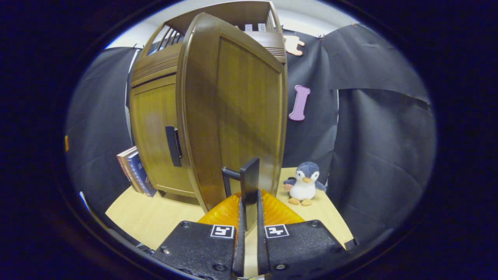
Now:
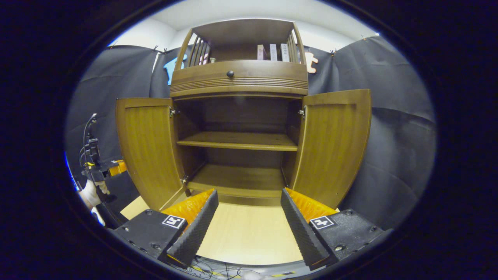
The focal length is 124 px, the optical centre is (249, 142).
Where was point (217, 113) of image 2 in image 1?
hidden
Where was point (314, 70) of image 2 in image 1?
[300, 52]
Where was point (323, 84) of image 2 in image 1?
[312, 67]
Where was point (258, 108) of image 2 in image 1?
hidden
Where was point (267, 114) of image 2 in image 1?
hidden
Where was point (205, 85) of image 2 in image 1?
[161, 68]
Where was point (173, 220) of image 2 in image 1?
on the gripper
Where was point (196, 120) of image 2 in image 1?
hidden
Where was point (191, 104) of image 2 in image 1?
hidden
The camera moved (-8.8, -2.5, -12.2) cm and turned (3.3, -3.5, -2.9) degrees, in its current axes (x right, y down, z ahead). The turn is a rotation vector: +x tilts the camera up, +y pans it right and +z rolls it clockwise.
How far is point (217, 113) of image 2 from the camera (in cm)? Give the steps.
Match in image 1: hidden, so can't triangulate
Depth ≈ 78.5 cm
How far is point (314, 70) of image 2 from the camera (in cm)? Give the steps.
Match in image 1: (300, 52)
Lens distortion: too large to triangulate
Depth ≈ 83.0 cm
